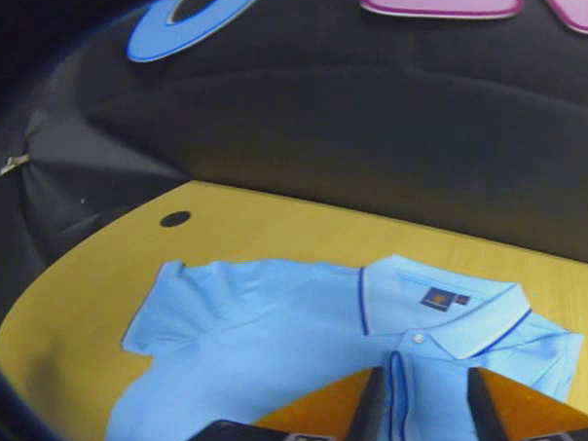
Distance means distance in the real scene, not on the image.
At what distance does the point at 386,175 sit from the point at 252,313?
244mm

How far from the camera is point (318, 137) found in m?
0.37

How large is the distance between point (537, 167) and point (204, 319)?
0.41 metres

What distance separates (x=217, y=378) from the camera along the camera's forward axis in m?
0.24

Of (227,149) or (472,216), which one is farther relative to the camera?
(227,149)

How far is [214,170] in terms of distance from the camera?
1.940 feet

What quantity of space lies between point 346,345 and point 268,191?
1.203ft

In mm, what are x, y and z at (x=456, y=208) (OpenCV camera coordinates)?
(200, -21, 330)

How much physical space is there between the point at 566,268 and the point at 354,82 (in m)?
0.39

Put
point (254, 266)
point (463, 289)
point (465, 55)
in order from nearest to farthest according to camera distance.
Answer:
point (465, 55), point (463, 289), point (254, 266)

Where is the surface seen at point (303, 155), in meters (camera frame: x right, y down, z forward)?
(0.006, -0.104, 0.413)

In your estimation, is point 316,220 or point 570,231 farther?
point 316,220

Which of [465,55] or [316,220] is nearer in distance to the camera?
[465,55]

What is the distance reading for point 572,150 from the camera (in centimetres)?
17.6

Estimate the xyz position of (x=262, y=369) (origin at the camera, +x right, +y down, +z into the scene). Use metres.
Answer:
(-0.041, 0.142, 0.231)

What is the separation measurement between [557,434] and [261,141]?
0.47 meters

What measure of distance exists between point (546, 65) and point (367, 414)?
11.82 inches

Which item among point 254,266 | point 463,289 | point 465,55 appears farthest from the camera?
point 254,266

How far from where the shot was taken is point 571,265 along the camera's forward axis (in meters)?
0.26

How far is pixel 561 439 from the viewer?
0.100 ft

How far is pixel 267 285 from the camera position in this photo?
1.051 ft

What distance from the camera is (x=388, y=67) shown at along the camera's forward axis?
0.798 ft

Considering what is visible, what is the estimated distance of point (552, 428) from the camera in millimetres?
40
